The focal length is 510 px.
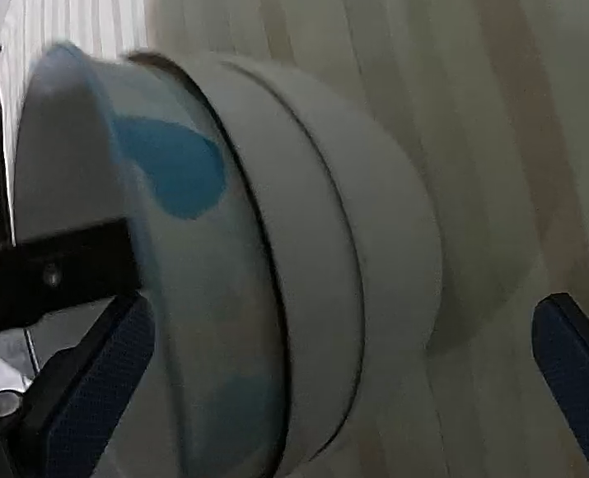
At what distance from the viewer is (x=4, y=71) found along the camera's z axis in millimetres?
563

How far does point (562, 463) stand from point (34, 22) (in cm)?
54.9

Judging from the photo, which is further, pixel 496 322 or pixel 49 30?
pixel 49 30

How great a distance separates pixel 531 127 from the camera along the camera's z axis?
0.391 ft

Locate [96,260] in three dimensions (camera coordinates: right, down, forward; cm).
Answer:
(-5.7, 0.8, 14.0)

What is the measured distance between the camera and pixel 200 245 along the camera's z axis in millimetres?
100

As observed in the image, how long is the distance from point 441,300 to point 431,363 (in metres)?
0.02

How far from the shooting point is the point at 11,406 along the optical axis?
7.7 centimetres

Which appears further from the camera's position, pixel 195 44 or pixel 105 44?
pixel 105 44

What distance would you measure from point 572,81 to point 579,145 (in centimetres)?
1.6

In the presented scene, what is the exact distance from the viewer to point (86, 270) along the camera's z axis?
13.8 centimetres

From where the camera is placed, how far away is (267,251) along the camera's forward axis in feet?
0.36

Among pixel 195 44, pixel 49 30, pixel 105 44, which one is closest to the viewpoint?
pixel 195 44

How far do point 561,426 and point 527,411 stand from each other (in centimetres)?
1.2

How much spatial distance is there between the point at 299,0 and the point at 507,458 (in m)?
0.17

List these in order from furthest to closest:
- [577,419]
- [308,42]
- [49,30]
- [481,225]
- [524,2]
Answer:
[49,30] > [308,42] > [481,225] > [524,2] > [577,419]

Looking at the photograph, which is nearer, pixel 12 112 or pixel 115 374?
pixel 115 374

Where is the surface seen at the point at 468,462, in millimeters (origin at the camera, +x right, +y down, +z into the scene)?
(56, 78, 154)

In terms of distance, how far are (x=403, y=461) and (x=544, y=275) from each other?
9.4 centimetres

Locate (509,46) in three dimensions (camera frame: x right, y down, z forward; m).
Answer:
(0.057, -0.050, 0.119)

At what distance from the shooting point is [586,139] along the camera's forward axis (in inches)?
4.30

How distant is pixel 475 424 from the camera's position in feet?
0.49

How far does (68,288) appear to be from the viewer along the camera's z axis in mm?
136
